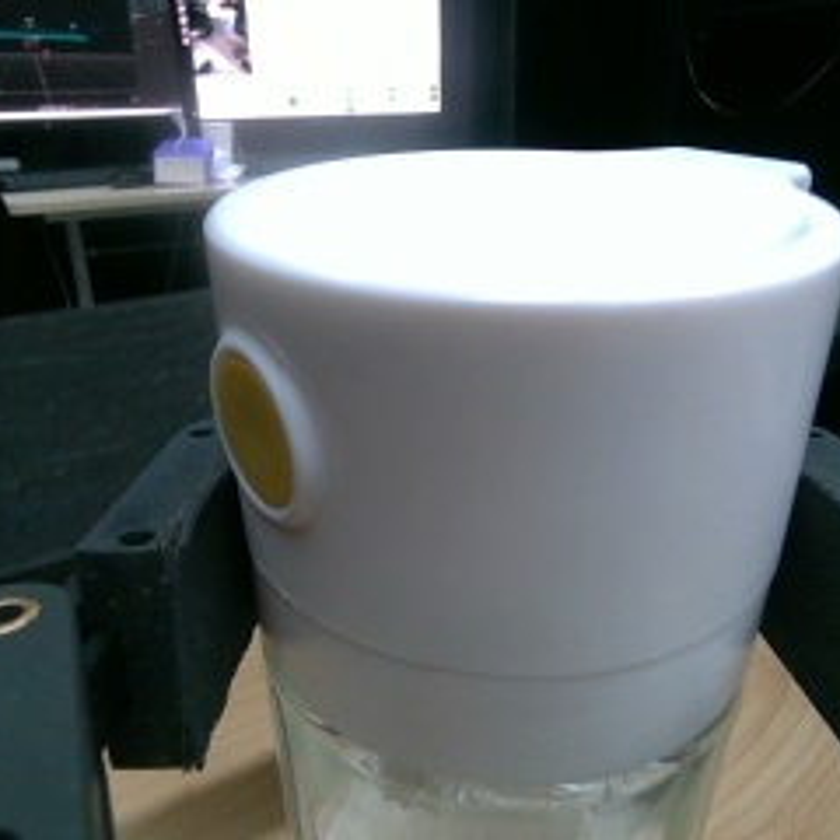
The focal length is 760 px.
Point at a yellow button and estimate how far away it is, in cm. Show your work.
Position in the image: (253, 428)
Endpoints: (224, 355), (284, 505)
Span in the image = sqrt((284 - 224)^2 + (505 - 355)^2) = 162 px
Actual span: about 1.3 cm
Depth = focal length * actual span / span in the image = 760 * 1.3 / 162 = 6.1 cm
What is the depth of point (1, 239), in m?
1.816
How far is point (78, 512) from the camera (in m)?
0.172
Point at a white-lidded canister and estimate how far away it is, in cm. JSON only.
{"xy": [526, 323], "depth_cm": 4.6}
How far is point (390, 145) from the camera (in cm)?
190.9
